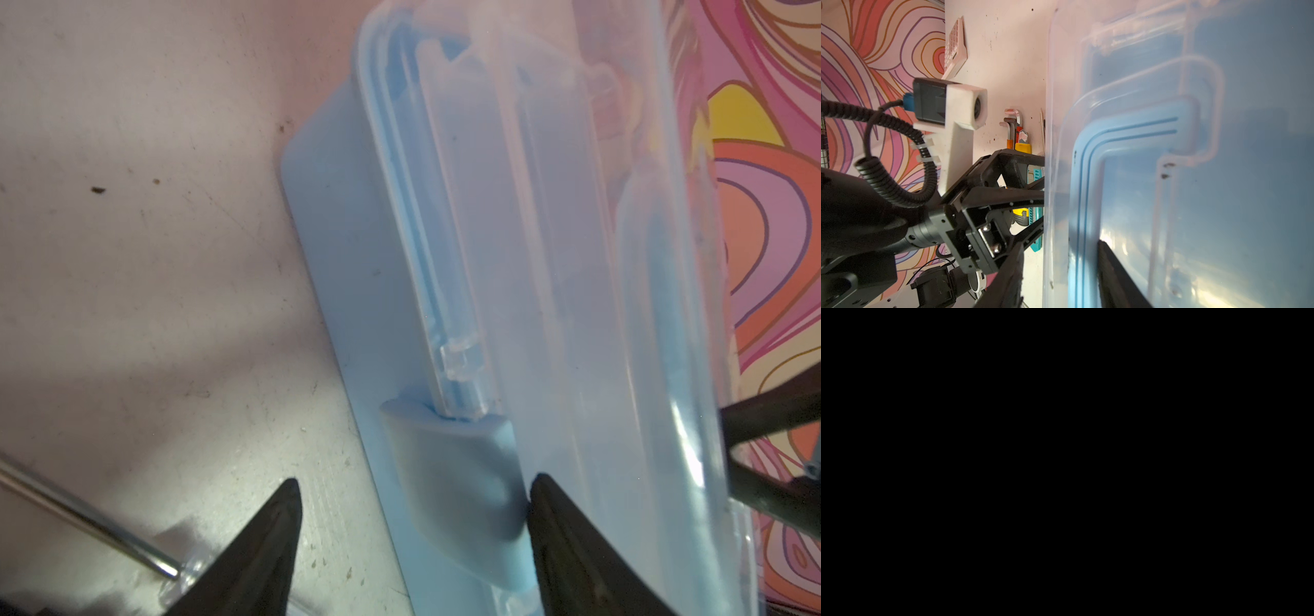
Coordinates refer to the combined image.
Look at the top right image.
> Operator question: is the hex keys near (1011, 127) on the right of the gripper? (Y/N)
N
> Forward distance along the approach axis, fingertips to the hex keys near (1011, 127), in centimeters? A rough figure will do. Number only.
27
